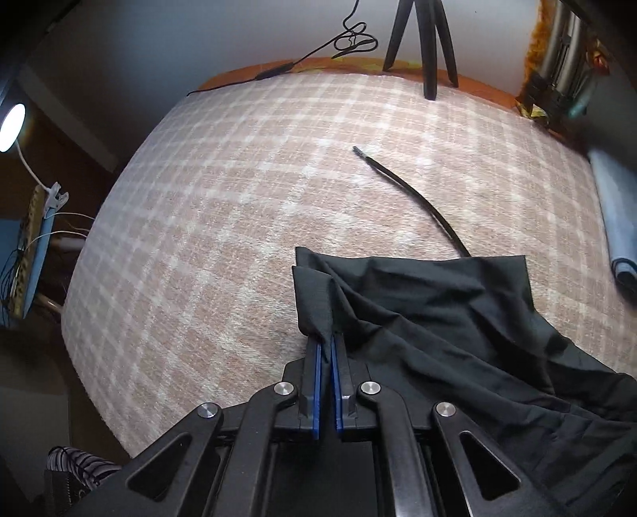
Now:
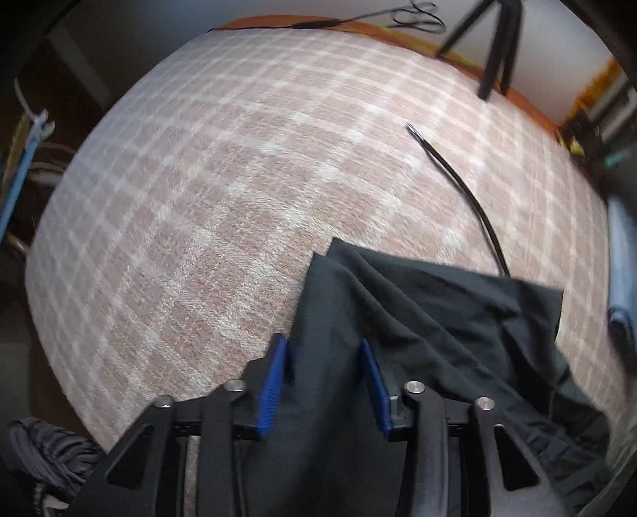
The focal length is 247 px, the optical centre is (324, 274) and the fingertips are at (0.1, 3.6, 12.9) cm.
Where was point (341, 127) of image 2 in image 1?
[298, 166]
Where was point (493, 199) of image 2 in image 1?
[445, 191]
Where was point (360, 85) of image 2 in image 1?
[313, 122]
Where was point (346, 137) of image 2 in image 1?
[302, 174]
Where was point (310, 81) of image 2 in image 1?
[272, 130]
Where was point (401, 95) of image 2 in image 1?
[348, 122]
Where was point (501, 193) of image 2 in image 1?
[453, 183]
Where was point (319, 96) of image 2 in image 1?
[279, 142]
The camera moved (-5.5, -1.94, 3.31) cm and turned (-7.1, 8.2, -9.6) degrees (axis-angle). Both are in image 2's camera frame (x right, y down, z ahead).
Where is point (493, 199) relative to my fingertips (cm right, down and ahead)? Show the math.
Same point in image 1: (445, 191)
Lens distortion: too large to triangulate
Estimated depth ~ 17.9 cm
Right of the camera ~ 15.6 cm
Down from the camera ~ -6.9 cm
Offset = (right, down, depth) - fingertips = (15.6, -6.9, 17.9) - (0.1, 3.6, 12.9) = (15.5, -10.5, 5.0) cm
If I closed now, would that point be between the fingertips? no
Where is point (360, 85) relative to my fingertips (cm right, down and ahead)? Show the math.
Same point in image 1: (313, 122)
Lens distortion: too large to triangulate
Estimated depth ~ 20.8 cm
Right of the camera ~ 4.0 cm
Down from the camera ~ -20.8 cm
Offset = (right, down, depth) - fingertips = (4.0, -20.8, 20.8) - (0.1, 3.6, 12.9) = (3.9, -24.4, 7.9) cm
If I closed now, would that point be between the fingertips? no
